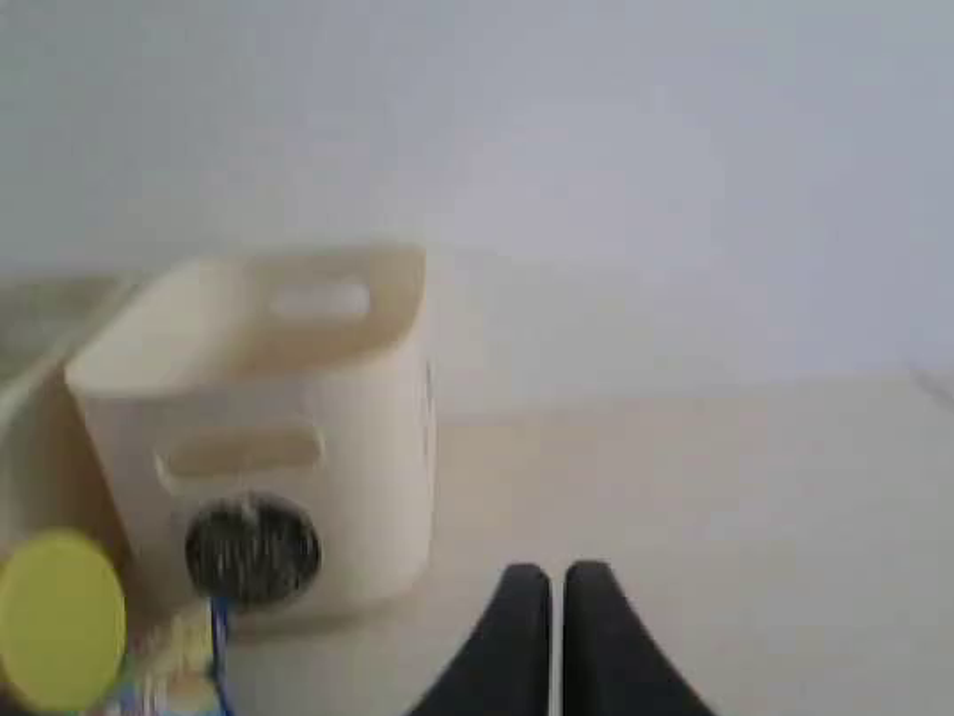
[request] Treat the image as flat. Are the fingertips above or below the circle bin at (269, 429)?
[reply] Below
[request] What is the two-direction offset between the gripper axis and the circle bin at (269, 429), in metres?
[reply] Left: 0.137 m, down: 0.092 m
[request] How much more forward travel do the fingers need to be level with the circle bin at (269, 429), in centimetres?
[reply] 28.6 cm
